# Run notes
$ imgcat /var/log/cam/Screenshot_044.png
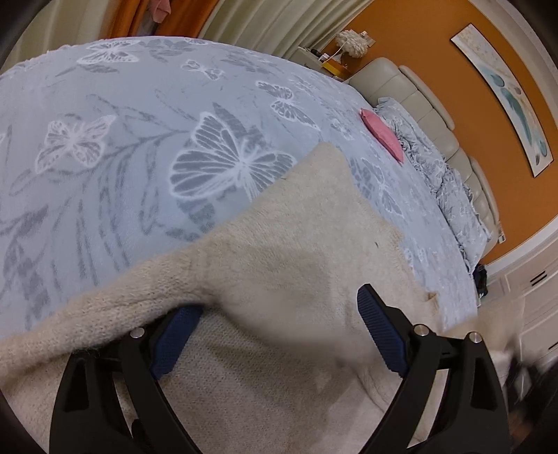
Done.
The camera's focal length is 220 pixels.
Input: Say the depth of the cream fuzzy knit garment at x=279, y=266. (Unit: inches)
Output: 5
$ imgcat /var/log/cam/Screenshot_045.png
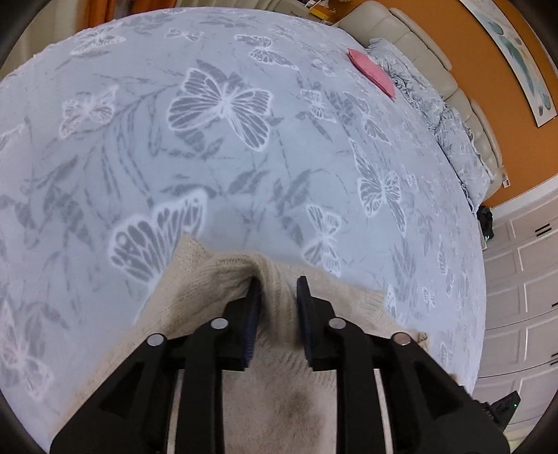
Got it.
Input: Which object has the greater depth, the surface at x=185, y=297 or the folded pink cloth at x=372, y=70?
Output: folded pink cloth at x=372, y=70
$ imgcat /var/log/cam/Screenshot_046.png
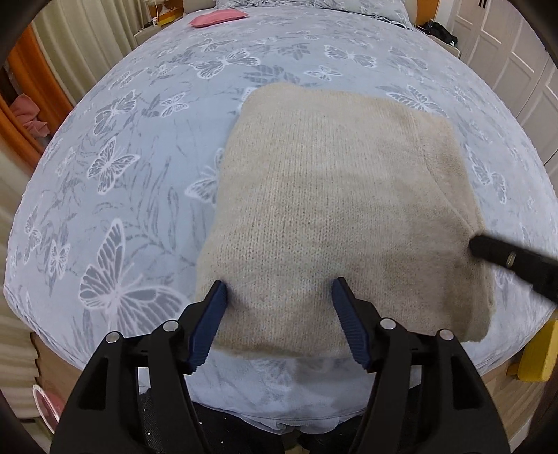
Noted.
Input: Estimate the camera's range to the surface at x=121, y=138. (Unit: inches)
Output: 10
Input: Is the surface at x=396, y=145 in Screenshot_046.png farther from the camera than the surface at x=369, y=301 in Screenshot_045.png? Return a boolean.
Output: false
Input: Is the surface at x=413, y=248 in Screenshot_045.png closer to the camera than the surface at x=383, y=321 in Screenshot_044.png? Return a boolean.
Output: false
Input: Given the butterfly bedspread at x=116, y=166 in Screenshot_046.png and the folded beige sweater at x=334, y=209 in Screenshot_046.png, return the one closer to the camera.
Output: folded beige sweater
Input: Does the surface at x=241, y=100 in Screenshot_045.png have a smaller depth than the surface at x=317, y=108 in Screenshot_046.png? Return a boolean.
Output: false
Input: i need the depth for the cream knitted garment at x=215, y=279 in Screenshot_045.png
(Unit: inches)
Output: 5
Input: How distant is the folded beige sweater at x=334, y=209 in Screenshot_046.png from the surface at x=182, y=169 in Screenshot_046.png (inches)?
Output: 7
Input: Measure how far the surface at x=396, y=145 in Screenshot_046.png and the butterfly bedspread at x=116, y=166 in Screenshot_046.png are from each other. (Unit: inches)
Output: 13
